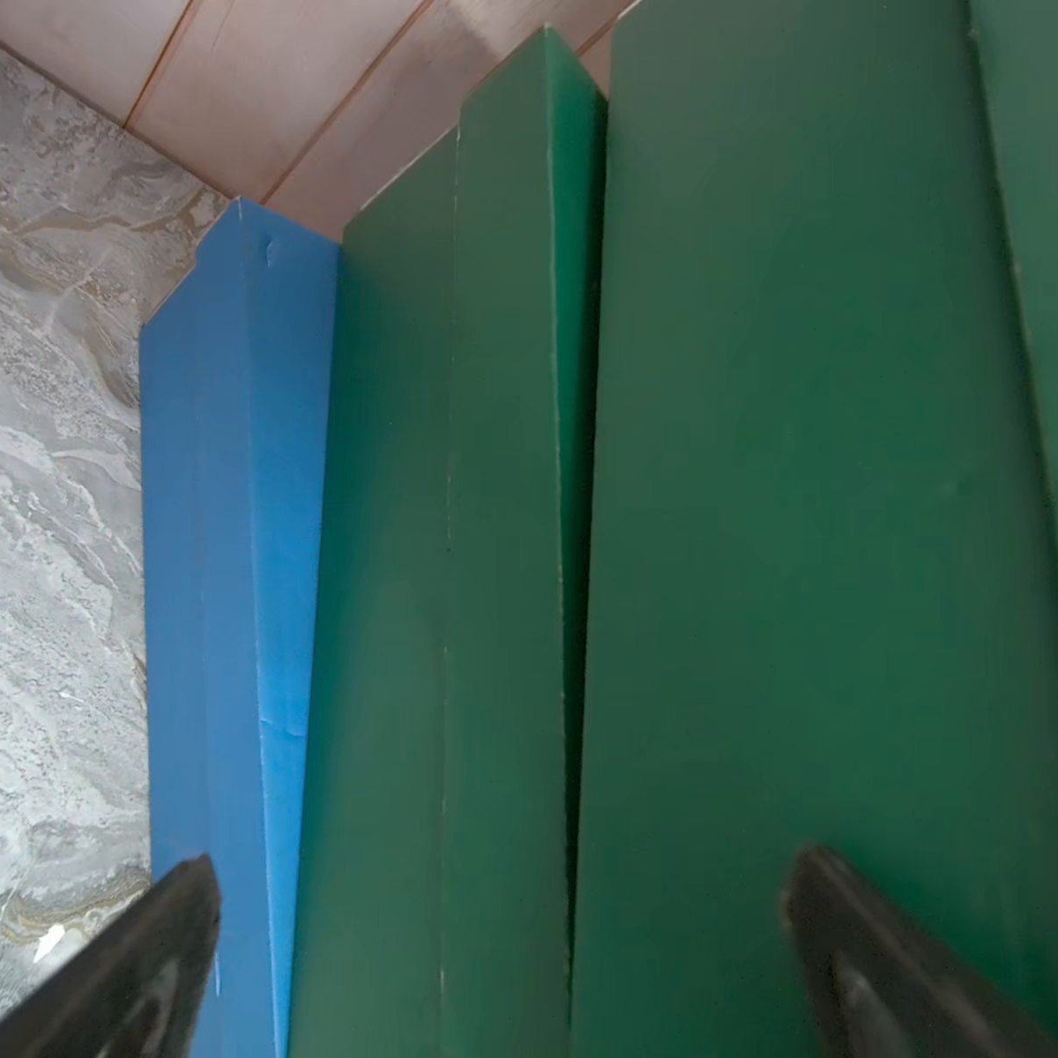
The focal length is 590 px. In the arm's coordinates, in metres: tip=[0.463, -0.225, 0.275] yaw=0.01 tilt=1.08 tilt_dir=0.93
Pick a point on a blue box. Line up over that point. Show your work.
Blue box: pixel (233, 594)
Going straight down, the gripper lands at: (62, 793)
Offset right in the image ≈ 0.016 m
Offset up in the image ≈ 0.069 m
Image right, in the arm's axes = (cos(yaw), sin(yaw)) = (cos(0.01), sin(0.01)) = (1.000, 0.010)
Image up, in the arm's axes = (-sin(yaw), cos(yaw)) = (-0.010, 1.000)
Move = offset right × image right + offset up × image up = 0.016 × (1.000, 0.010) + 0.069 × (-0.010, 1.000) = (0.015, 0.069) m
New position = tip + move = (0.463, -0.225) + (0.015, 0.069) = (0.478, -0.156) m
Distance to move = √(0.015² + 0.069²) = 0.071 m
Already lined up (within 0.02 m)? 0.071 ≥ 0.02, so no
